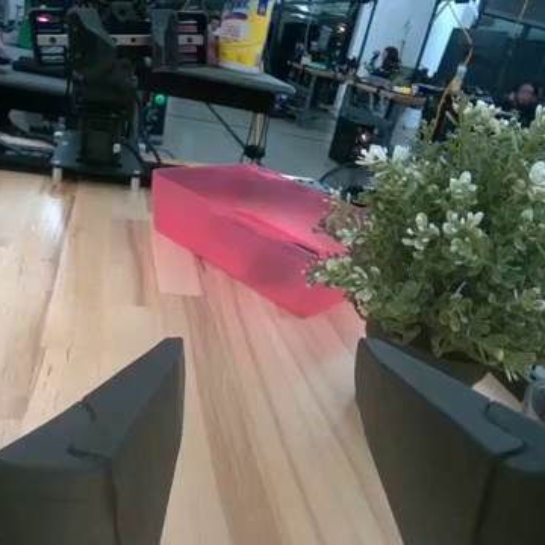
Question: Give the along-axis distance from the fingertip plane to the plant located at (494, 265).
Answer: about 12.3cm

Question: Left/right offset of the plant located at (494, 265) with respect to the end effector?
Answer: right: 11.5cm

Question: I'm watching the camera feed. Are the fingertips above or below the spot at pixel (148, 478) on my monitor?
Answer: above

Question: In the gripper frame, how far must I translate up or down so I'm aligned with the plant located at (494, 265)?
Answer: down: 2.1cm

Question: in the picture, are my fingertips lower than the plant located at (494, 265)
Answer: yes

